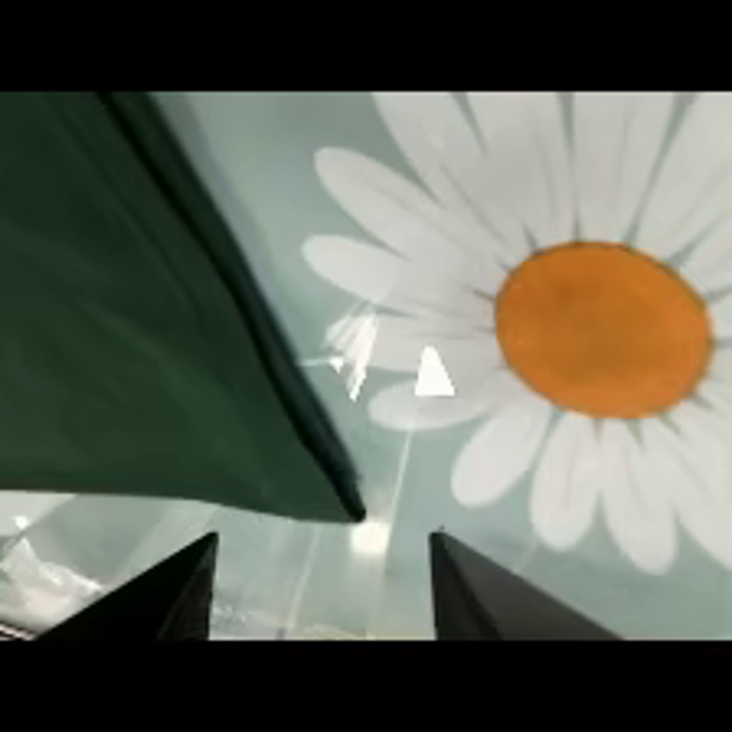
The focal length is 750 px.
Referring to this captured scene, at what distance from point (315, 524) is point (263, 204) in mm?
130

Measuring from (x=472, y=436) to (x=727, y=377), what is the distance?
0.208 ft

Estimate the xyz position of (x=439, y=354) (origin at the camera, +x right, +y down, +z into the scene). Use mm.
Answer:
(29, -13, 180)

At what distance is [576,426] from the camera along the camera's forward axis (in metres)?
0.175

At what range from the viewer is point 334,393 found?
0.686 ft

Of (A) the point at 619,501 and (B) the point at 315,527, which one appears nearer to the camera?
(A) the point at 619,501

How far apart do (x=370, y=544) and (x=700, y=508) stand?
11.1cm

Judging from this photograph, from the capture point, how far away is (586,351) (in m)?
0.158

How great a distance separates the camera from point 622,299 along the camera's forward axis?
14.6 cm

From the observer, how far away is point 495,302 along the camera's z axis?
0.161 meters

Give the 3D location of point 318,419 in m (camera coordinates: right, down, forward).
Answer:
(0.000, 0.004, 0.221)

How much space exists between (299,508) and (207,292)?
89 mm

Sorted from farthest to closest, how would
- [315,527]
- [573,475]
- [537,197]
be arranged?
[315,527] → [573,475] → [537,197]

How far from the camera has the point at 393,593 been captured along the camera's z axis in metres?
0.275

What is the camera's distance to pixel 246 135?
163mm

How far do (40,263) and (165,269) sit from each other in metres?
0.049

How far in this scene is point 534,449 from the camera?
0.614ft

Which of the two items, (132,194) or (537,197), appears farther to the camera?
(132,194)

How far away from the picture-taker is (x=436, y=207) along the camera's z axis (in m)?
0.152

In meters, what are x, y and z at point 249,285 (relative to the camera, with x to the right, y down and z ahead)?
(-0.018, -0.031, 0.194)

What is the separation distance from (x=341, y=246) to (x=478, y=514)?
0.303 ft

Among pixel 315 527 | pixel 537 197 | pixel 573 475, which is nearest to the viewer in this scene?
pixel 537 197
